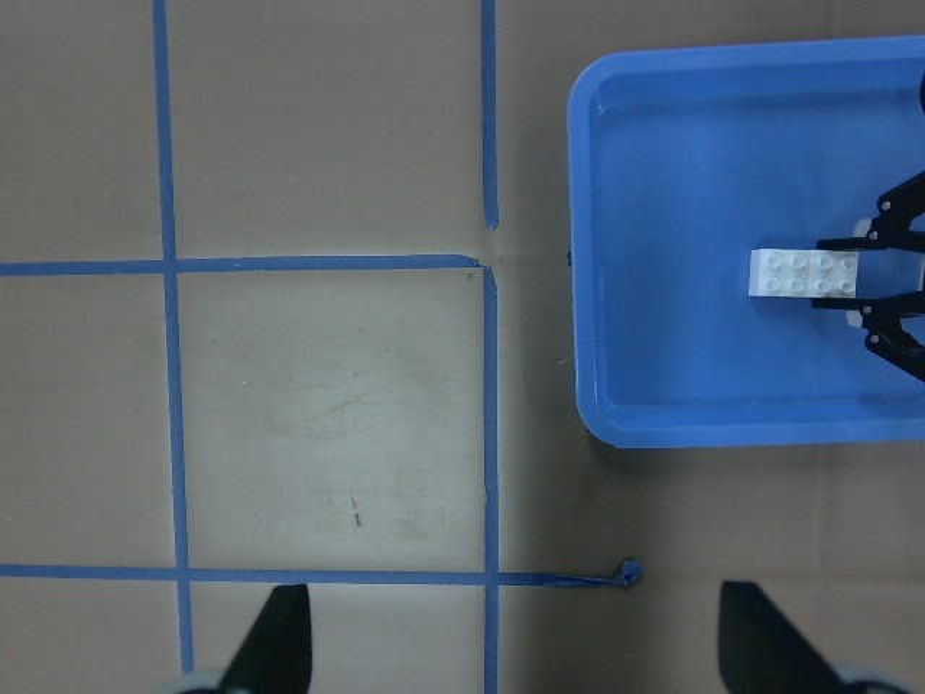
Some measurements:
**Question:** How far is the white block located at x=782, y=273 from the tool's pointing line, up or down, in the wrist camera image?
Options: 75 mm up | 75 mm down
**Answer:** 75 mm up

**Question:** Sideways adjustment for the white block located at x=782, y=273?
Options: 201 mm to the left | 201 mm to the right
**Answer:** 201 mm to the right

**Question:** How far forward along the gripper's pointing direction does the blue tray located at x=711, y=155 sit relative to the gripper's fingertips?
Options: 331 mm | 184 mm | 1069 mm | 595 mm
**Answer:** 331 mm

**Question:** You're trying to reach the blue tray located at x=711, y=155. Move left or right?
Options: right | left
**Answer:** right

**Question:** Teleop question: on the wrist feed, do I drive up or down to aim at the blue tray located at x=711, y=155?
Options: down | up
**Answer:** up

**Question:** How much more must the gripper move forward for its fingers to be level with the white block located at x=782, y=273?
Options: 308 mm | 158 mm
**Answer:** 308 mm

